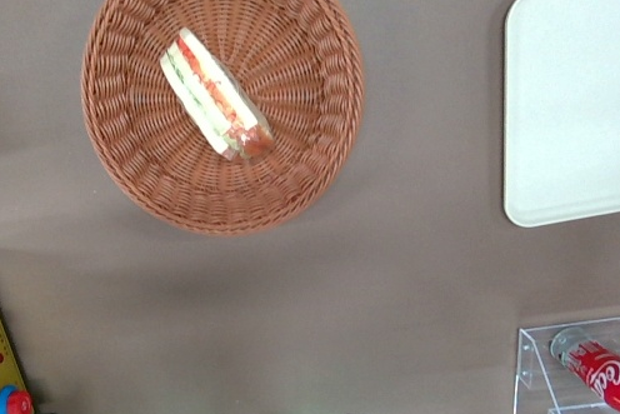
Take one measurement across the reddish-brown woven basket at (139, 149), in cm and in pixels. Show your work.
True size: about 29.2 cm
Edges: (81, 97), (363, 97)
Apparent size = 363 - 81 = 282 px
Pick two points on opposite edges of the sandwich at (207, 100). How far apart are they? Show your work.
True size: about 5.3 cm
Edges: (190, 115), (234, 80)
Apparent size = sqrt((234 - 190)^2 + (115 - 80)^2) = 56 px
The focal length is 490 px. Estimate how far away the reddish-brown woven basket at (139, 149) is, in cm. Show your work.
Depth = focal length * true size / apparent size = 490 * 29.2 / 282 = 50.7 cm
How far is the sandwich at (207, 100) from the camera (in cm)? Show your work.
Depth = focal length * true size / apparent size = 490 * 5.3 / 56 = 46.4 cm
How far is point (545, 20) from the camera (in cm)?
51.7
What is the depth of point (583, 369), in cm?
60.0
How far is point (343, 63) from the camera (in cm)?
49.2
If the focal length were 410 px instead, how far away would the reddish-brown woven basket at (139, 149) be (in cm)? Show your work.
Depth = focal length * true size / apparent size = 410 * 29.2 / 282 = 42.5 cm
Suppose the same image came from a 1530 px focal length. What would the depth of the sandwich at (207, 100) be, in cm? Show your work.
Depth = focal length * true size / apparent size = 1530 * 5.3 / 56 = 144.8 cm
